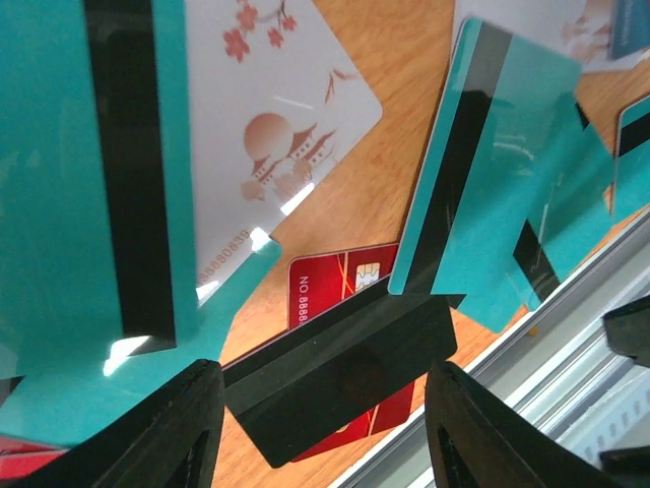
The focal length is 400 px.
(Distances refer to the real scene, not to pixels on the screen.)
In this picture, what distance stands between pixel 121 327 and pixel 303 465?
9.4 cm

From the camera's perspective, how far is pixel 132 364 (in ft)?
0.345

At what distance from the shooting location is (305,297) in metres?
0.122

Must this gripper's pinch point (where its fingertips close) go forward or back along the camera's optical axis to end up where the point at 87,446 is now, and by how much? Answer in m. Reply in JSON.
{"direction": "back", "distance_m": 0.038}

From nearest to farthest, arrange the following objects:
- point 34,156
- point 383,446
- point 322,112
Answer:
point 34,156 < point 322,112 < point 383,446

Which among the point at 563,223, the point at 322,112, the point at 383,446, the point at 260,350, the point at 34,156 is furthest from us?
the point at 383,446

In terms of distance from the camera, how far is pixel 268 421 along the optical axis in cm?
13.5

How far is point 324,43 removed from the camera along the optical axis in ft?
0.315

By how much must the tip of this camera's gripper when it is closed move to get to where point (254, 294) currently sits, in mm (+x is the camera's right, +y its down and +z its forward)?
(-20, -19, 19)

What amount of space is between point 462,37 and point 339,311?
89 mm

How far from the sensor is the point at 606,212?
171 mm

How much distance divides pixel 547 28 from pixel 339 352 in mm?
122

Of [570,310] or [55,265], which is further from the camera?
[570,310]

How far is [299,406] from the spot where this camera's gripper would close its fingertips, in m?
0.050

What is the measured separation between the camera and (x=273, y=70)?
0.306ft

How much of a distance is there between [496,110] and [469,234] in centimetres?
4.2

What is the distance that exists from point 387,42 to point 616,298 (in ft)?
0.617

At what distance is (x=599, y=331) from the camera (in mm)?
207

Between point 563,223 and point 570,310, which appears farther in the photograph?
point 570,310

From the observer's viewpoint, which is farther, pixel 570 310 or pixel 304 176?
pixel 570 310

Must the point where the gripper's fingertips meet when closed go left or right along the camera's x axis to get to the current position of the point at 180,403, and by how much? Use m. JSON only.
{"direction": "left", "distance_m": 0.027}

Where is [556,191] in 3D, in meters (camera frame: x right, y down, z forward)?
(0.090, -0.019, 0.151)

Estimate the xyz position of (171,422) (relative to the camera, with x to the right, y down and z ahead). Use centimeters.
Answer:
(-2.7, 3.2, 7.0)

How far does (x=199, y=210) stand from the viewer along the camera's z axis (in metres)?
0.098

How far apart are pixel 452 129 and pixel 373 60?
0.112 ft

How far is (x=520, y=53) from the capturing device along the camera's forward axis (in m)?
0.121

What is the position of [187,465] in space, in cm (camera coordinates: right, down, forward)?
(-2.8, 4.6, 8.1)
